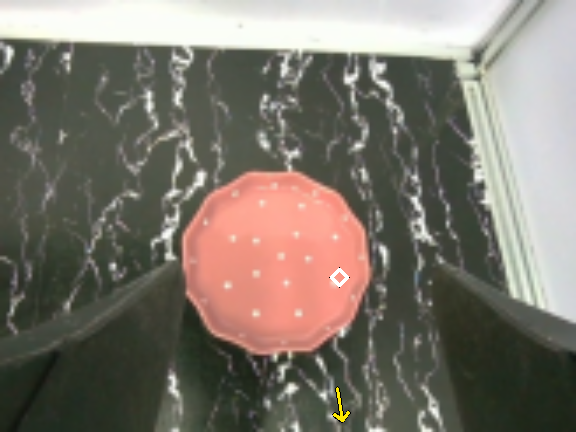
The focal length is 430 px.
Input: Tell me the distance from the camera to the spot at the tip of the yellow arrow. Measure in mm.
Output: 423 millimeters
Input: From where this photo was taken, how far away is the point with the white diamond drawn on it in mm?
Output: 461 millimeters
